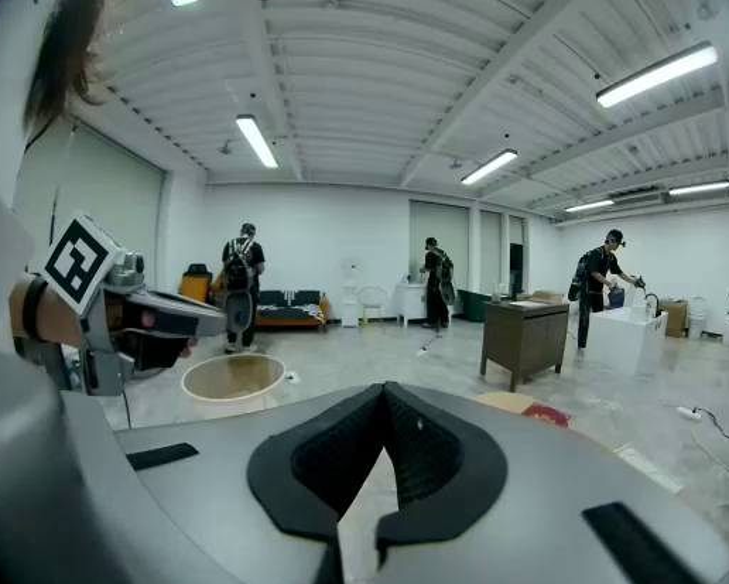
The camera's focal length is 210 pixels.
The 3D distance between the dark wooden cabinet at (524, 340) and the red book at (546, 415) comes to 1.08 meters.
Depth-wise, of the point at (562, 156) and the dark wooden cabinet at (524, 340), the nearer is the dark wooden cabinet at (524, 340).
The camera's distance to the point at (298, 187) is greater than its distance to the point at (325, 344) by 0.92 meters.
Of the red book at (546, 415) and the point at (328, 194), the camera is farther from the point at (328, 194).
The camera is separated from the point at (382, 211) by 4.11 meters.
From the viewpoint of this photo, the point at (413, 194) is 4.17 meters away.
